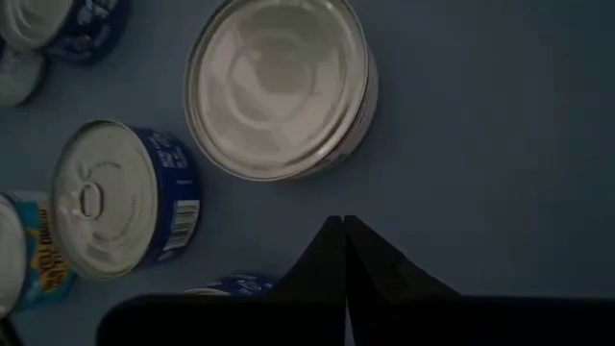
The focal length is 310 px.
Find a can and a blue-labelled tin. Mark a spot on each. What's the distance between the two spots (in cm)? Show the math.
Can: pixel (127, 200), depth ≈ 16.4 cm
Blue-labelled tin: pixel (240, 284), depth ≈ 15.7 cm
Gap in the image plane ≈ 7.5 cm
Depth gap = 16.4 − 15.7 = 0.7 cm
Distance = √(gap in the image plane² + depth gap²) = √(7.5² + 0.7²) = 7.5 cm
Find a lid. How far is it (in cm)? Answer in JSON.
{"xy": [276, 78], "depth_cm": 13.6}
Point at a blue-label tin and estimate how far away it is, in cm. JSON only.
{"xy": [90, 32], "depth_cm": 19.7}
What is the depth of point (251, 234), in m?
0.17
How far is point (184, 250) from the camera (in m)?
0.19
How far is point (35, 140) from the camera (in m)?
0.25
